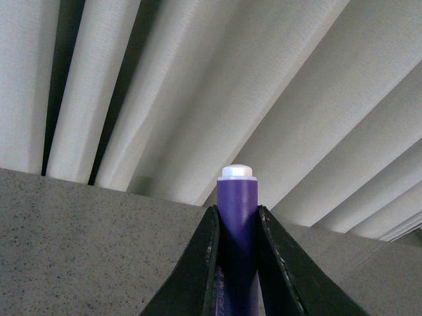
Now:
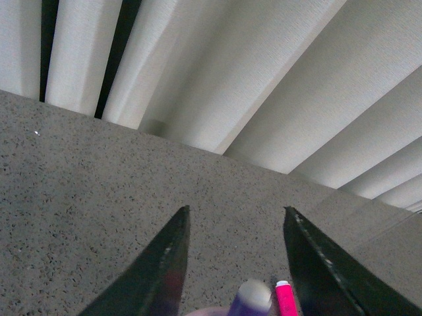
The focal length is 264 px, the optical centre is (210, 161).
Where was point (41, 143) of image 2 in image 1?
[44, 214]
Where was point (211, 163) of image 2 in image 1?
[192, 215]
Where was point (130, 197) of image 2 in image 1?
[121, 255]
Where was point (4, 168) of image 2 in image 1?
[15, 240]
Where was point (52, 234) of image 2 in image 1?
[55, 295]
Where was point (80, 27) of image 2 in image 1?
[78, 121]
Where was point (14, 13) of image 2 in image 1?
[27, 116]
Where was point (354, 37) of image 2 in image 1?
[300, 108]
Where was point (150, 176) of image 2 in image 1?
[137, 233]
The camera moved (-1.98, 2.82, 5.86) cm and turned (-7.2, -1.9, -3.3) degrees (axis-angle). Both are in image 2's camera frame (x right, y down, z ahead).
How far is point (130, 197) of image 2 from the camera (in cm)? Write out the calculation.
In image 1: (121, 255)
Lens distortion: small
With the camera's turn undone = (121, 255) rotated by (7.2, 1.9, 3.3) degrees = (129, 214)
Shift in y = 214 - 197 = 17 px
Pixels from centre = 214 - 161 = 53 px
Depth = (focal length * move down - pixels from centre * move ahead) / shift = (264 * 2.82 - 53 * 5.86) / 17 = (744.48 - 310.58) / 17 = 433.9 / 17 = 25.5 cm
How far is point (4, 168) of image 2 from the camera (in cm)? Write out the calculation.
In image 1: (15, 240)
Lens distortion: small
With the camera's turn undone = (15, 240) rotated by (7.2, 1.9, 3.3) degrees = (30, 193)
Shift in x = 30 - 4 = 26 px
Pixels from centre = 30 - 210 = -180 px
Depth = (focal length * move right - pixels from centre * move ahead) / shift = (264 * (-1.98) - (-180) * 5.86) / 26 = (-522.72 - (-1054.8)) / 26 = 532.08 / 26 = 20.5 cm
